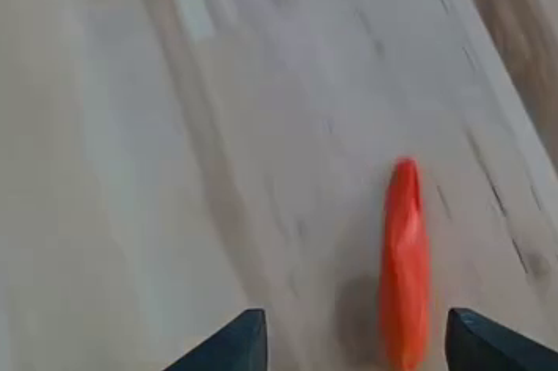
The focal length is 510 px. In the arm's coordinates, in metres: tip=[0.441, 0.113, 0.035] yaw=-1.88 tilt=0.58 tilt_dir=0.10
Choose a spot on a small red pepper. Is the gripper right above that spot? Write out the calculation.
Small red pepper: pixel (403, 266)
Going straight down, the gripper lands at: (385, 328)
Error right in the picture ≈ 0.004 m
Error up in the picture ≈ 0.016 m
Picture right, in the arm's axes = (cos(yaw), sin(yaw)) = (cos(-1.88), sin(-1.88)) = (-0.304, -0.953)
Picture up, in the arm's axes = (-sin(yaw), cos(yaw)) = (0.953, -0.304)
Move = error right × picture right + error up × picture up = 0.004 × (-0.304, -0.953) + 0.016 × (0.953, -0.304) = (0.014, -0.009) m
Target = tip + move = (0.441, 0.113) + (0.014, -0.009) = (0.455, 0.104) m
Distance to move = √(0.014² + (-0.009)²) = 0.017 m
Lined up (within 0.02 m)? 0.017 < 0.02, so yes
